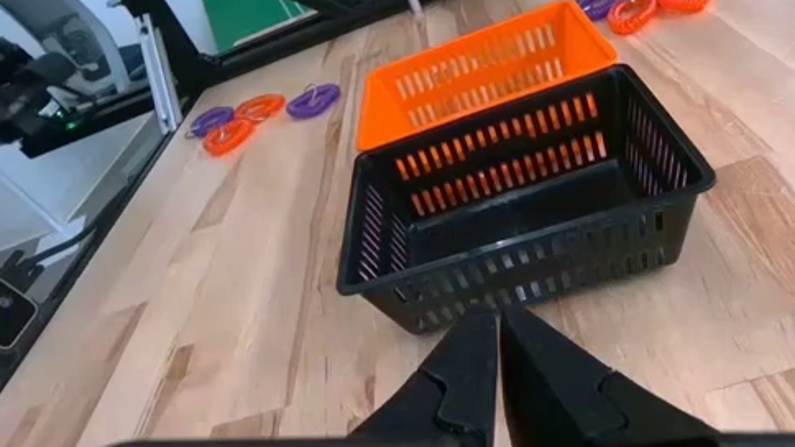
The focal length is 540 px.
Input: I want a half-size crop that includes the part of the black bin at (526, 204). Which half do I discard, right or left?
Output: left
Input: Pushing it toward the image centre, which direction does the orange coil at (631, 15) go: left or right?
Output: left
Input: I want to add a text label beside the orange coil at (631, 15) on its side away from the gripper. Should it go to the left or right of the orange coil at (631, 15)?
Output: right
